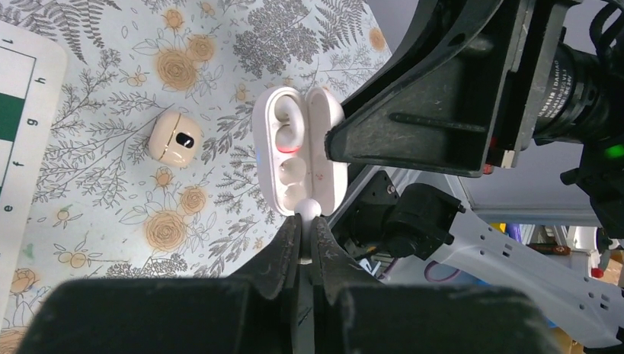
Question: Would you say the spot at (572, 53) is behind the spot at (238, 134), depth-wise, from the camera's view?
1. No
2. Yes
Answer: 1. No

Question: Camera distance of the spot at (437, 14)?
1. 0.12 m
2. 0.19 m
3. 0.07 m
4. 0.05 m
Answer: 2. 0.19 m

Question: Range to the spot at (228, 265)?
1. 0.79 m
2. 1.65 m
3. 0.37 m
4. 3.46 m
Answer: 3. 0.37 m

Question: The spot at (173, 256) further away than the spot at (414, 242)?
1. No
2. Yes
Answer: 1. No

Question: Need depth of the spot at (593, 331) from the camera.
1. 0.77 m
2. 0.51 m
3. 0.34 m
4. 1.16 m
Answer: 3. 0.34 m

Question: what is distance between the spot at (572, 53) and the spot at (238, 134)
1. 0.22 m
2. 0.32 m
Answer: 2. 0.32 m

